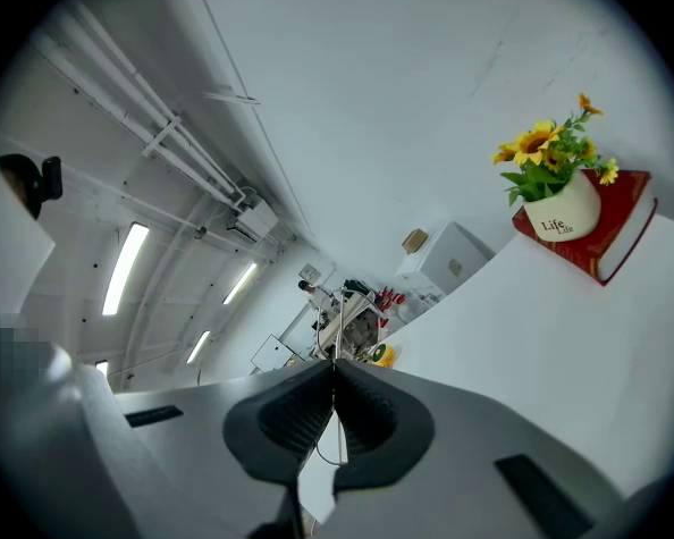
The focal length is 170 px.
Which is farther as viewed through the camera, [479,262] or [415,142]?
[479,262]

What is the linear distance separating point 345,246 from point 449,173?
1.942 m

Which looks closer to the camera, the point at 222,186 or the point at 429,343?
the point at 429,343

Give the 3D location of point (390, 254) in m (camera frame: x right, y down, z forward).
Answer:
(0.500, -0.138, 1.555)

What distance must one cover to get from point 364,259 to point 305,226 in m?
1.473

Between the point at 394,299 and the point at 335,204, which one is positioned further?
the point at 394,299

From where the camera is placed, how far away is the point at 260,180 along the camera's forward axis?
8.426ft

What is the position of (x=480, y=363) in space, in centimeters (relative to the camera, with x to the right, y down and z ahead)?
(25.2, 16.3, 22.5)

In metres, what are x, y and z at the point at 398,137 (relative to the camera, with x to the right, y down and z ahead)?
(0.221, -0.473, 0.513)

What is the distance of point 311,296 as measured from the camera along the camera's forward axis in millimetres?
3379

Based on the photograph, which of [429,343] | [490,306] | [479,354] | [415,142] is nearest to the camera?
[479,354]

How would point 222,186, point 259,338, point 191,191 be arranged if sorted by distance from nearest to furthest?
point 222,186 < point 191,191 < point 259,338

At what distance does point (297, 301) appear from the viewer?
494.8 cm

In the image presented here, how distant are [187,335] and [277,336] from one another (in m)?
2.692

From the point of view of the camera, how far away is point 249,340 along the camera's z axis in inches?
186.57

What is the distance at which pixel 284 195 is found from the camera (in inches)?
94.69

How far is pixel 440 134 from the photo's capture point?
397 mm

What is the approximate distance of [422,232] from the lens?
718mm

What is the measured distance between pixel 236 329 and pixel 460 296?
19.326ft

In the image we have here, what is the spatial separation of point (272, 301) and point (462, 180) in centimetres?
520.6

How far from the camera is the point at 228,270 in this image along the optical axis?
13.229 feet

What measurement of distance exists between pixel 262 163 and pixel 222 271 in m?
3.179

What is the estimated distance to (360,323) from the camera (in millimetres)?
3514
